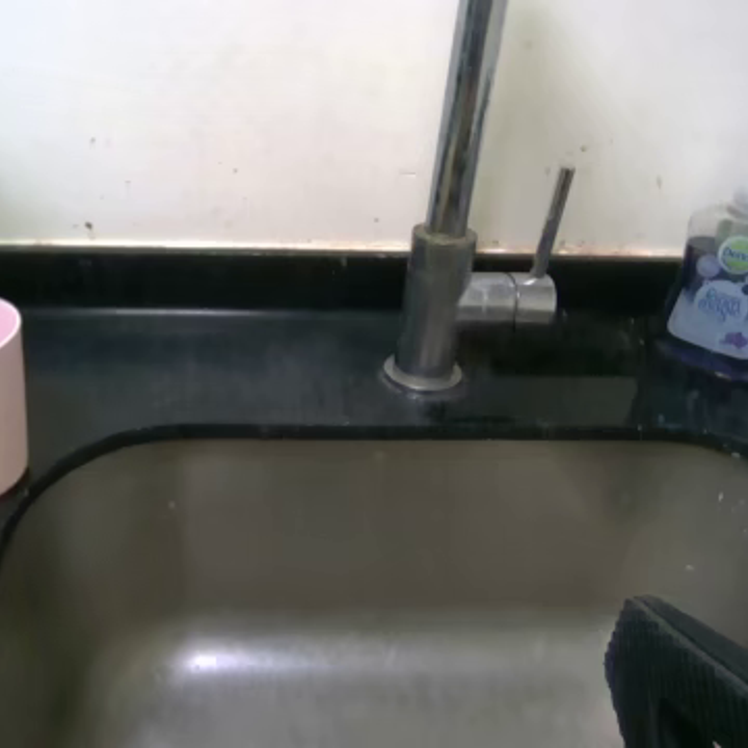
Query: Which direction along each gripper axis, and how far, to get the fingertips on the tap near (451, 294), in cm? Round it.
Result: It's 10 centimeters to the right, 7 centimeters down and 30 centimeters forward in the gripper's frame.
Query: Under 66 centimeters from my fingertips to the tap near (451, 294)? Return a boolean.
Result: true
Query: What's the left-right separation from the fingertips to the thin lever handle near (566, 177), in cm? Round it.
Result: Estimate: 16 centimeters to the right.
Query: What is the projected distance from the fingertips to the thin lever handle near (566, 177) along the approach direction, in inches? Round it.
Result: About 13 inches along the axis.
